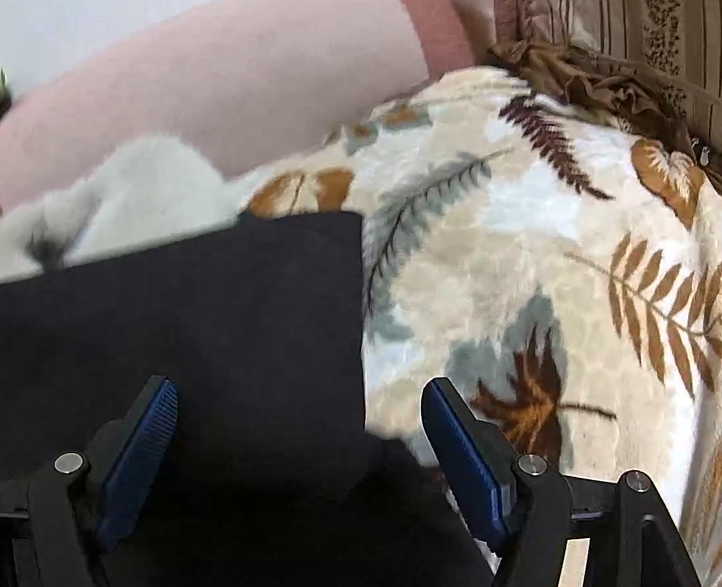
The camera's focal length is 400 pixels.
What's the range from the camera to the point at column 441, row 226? Maybe 29.4 cm.
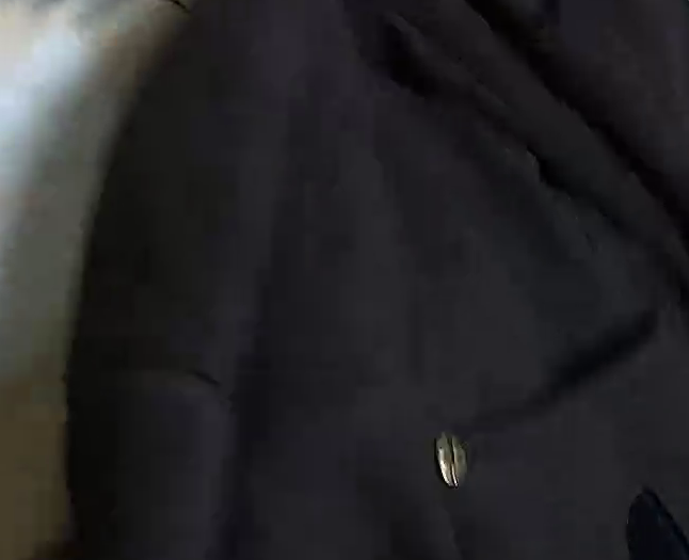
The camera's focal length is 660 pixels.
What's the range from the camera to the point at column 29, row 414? Maybe 12.5 cm.
